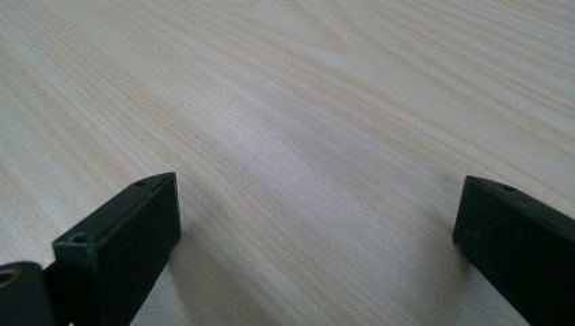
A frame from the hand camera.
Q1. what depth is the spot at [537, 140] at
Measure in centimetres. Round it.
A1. Along the camera's viewing axis, the spot at [537, 140] is 12 centimetres out.

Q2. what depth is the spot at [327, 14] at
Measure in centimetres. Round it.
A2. Along the camera's viewing axis, the spot at [327, 14] is 15 centimetres out.

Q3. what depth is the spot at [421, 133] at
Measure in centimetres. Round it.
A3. Along the camera's viewing axis, the spot at [421, 133] is 12 centimetres out.

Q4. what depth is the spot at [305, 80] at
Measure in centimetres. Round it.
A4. Along the camera's viewing axis, the spot at [305, 80] is 13 centimetres out.

